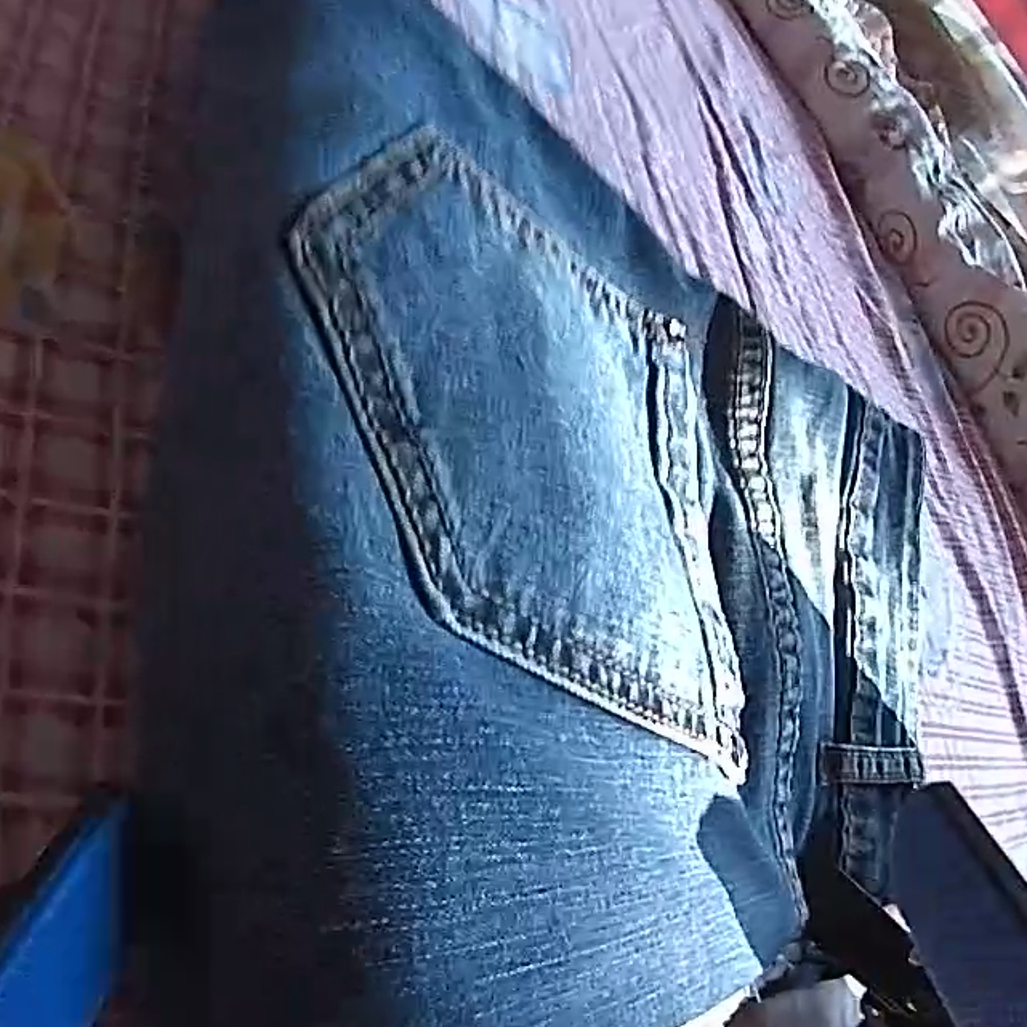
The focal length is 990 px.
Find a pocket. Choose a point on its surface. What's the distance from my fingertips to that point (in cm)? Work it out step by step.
Where the fingertips would meet: pixel (513, 791), depth ≈ 13.1 cm
Pocket: pixel (532, 417), depth ≈ 17.2 cm
Ahead = object depth - fingertip depth = 17.2 - 13.1 = 4.1 cm
Right of the fingertips ≈ 0.3 cm
Down from the fingertips ≈ -5.5 cm
Straight-line distance = sqrt(ahead^2 + right^2 + down^2) = sqrt(4.1^2 + 0.3^2 + (-5.5)^2) = 6.9 cm
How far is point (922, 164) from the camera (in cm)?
78.9
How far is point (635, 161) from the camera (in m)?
0.406
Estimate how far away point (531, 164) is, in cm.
21.5
